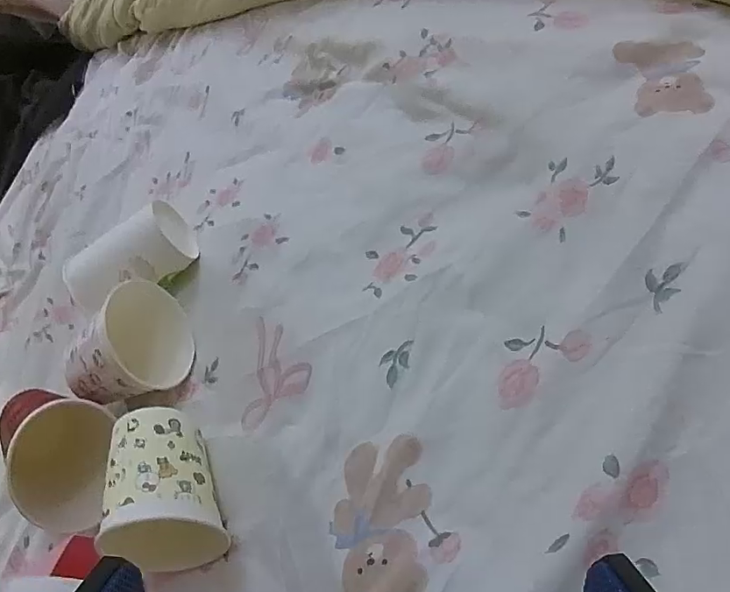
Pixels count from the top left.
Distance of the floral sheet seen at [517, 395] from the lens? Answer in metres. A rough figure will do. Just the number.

0.21

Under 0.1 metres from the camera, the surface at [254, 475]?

No

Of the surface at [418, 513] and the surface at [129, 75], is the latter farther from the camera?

Yes

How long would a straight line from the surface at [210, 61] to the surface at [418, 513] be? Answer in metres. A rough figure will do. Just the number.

0.50

